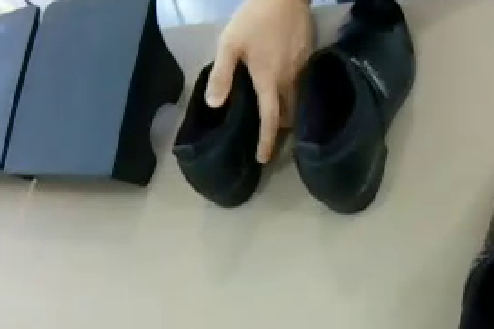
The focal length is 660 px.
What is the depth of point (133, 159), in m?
0.73
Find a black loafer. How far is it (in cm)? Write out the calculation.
Pixel: (355, 82)
Edges: (299, 84), (396, 115)
Apparent span = sqrt((396 - 299)^2 + (115 - 84)^2) = 102 px
Real span: about 9.8 cm
Distance from the camera = focal length * real span / apparent span = 660 * 9.8 / 102 = 63.4 cm
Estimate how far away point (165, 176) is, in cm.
75.5
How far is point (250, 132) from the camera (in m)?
0.64
